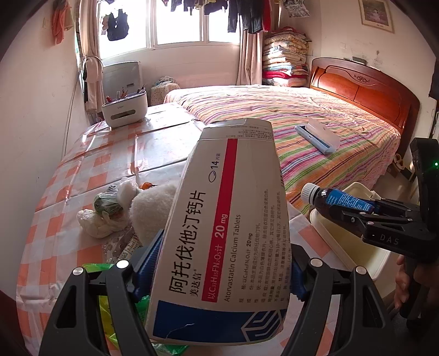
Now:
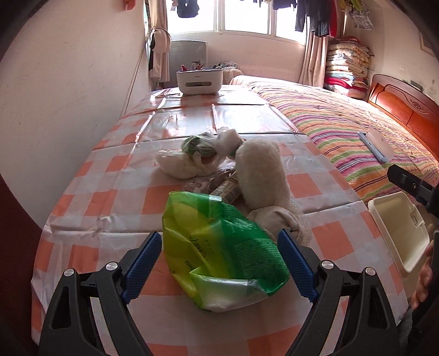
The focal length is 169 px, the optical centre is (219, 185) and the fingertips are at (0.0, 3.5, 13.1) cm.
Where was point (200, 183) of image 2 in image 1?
[111, 244]
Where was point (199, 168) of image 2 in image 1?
[111, 226]
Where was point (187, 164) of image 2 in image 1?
[100, 225]
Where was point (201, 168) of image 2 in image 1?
[113, 224]
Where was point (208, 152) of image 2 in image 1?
[114, 208]
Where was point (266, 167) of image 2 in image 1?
[156, 225]
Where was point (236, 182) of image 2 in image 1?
[138, 241]
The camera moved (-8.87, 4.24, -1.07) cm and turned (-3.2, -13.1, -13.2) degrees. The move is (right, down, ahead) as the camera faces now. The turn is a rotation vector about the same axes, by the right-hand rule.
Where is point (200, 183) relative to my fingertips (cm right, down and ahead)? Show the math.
Same point in image 1: (111, 244)
Lens distortion: too large to triangulate
Depth ≈ 23.1 cm
Right of the camera ≈ -2.5 cm
Down from the camera ≈ -0.4 cm
From the fingertips = (right, down, depth) - fingertips = (-2.5, -0.4, 23.1) - (0.0, 3.5, 13.1) = (-2.5, -3.9, 10.0) cm
Is that point where the fingertips would close? no
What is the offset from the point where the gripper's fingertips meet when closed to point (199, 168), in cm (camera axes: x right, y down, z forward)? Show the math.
Same point in image 1: (111, 226)
Lens distortion: too large to triangulate
Depth ≈ 25.9 cm
Right of the camera = (x - centre x) * depth / focal length = (199 - 219) * 25.9 / 169 = -3.1 cm
Down from the camera = (y - centre y) * depth / focal length = (168 - 185) * 25.9 / 169 = -2.6 cm
From the fingertips = (right, down, depth) - fingertips = (-3.1, -2.6, 25.9) - (0.0, 3.5, 13.1) = (-3.1, -6.1, 12.8) cm
Is that point where the fingertips would close? no
